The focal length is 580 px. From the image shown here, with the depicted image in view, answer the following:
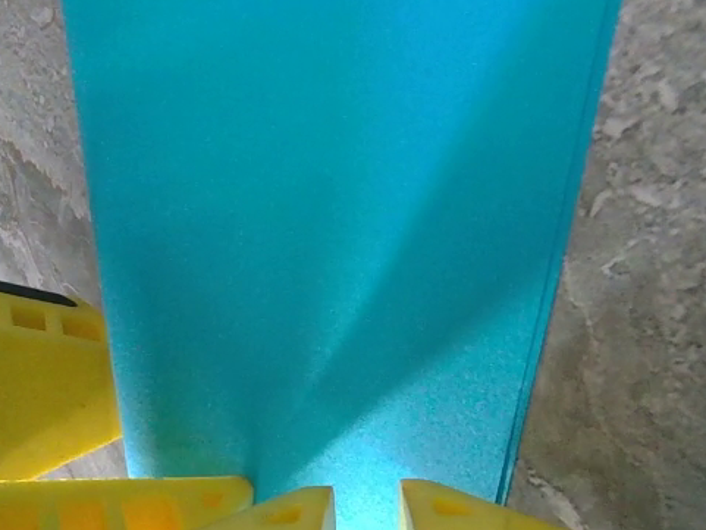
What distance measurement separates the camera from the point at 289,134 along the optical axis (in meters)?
0.096

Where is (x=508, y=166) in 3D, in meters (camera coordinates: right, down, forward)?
(0.020, -0.013, 0.073)

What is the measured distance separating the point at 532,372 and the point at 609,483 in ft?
0.057

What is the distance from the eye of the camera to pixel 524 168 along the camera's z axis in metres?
0.072

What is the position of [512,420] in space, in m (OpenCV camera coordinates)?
(0.023, 0.023, 0.082)

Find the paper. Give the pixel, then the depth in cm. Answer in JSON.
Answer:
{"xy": [330, 204], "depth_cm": 9.4}

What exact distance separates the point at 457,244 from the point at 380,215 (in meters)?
0.014

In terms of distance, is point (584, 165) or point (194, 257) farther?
point (194, 257)

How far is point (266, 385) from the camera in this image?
0.371 feet

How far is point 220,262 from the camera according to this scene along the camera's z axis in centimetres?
11.2

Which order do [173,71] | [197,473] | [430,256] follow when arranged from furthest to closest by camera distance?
[197,473] → [173,71] → [430,256]

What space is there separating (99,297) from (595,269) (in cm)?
15.5

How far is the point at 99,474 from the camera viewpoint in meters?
0.221

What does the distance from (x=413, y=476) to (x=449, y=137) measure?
57mm

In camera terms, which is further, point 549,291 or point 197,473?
point 197,473

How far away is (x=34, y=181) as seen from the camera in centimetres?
19.4

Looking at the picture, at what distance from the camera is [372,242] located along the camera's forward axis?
0.091 metres

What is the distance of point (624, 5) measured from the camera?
0.201ft
